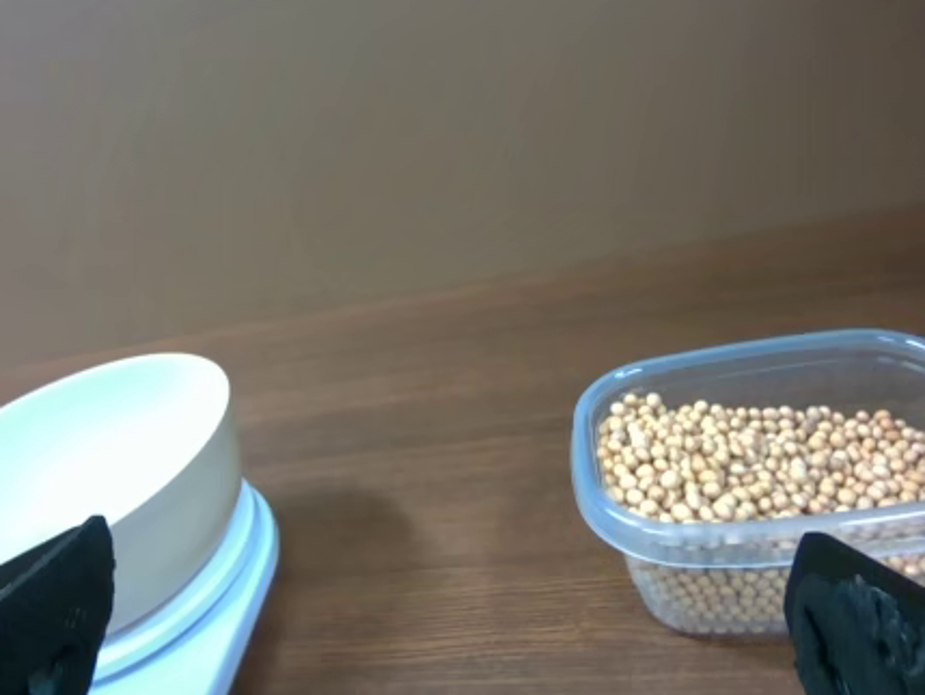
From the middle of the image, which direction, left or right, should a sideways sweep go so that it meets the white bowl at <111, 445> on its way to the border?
Left.
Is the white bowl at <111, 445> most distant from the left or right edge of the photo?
Right.
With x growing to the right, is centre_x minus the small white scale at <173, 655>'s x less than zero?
No.
